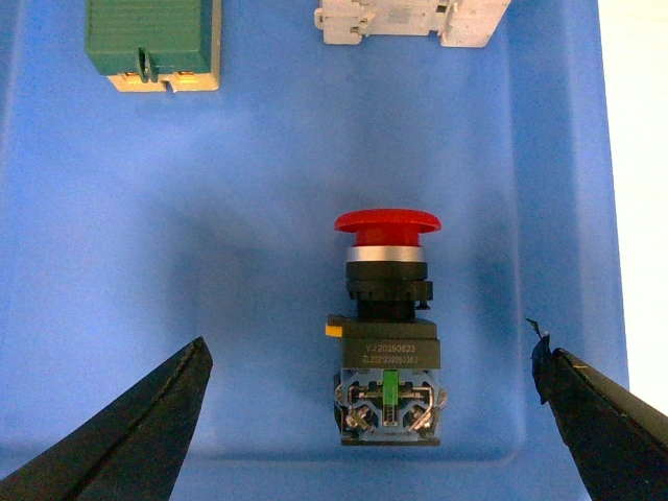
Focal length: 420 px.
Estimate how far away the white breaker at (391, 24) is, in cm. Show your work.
Real size ≈ 7.6 cm
Edges: (314, 24), (498, 24)
Apparent size = 498 − 314 = 184 px
Distance = focal length × real size ÷ apparent size = 420 × 7.6 ÷ 184 = 17.3 cm
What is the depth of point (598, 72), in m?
0.154
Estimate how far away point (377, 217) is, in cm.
13.5
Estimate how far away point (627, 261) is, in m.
0.180
